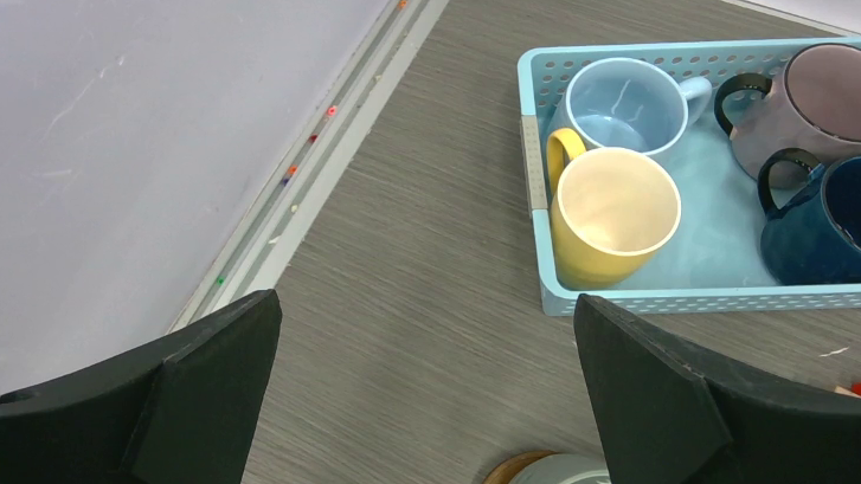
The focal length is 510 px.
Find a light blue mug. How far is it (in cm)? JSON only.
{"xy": [631, 104], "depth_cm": 41.9}
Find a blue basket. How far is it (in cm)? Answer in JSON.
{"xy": [537, 211], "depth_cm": 35.2}
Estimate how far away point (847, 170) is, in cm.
36.3
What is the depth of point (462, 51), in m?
0.52
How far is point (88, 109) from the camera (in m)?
0.31
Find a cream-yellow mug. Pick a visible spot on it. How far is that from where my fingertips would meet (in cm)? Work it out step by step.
Where the fingertips would meet: at (423, 304), depth ≈ 14.9 cm
Cream-yellow mug: at (617, 202), depth ≈ 34.4 cm
Forward = object depth - fingertip depth = 34.4 - 14.9 = 19.5 cm
Right of the fingertips ≈ 12.6 cm
Down from the fingertips ≈ -4.4 cm
Straight-line distance = sqrt(forward^2 + right^2 + down^2) = sqrt(19.5^2 + 12.6^2 + (-4.4)^2) = 23.6 cm
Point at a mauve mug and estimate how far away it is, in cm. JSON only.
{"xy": [845, 92], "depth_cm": 38.1}
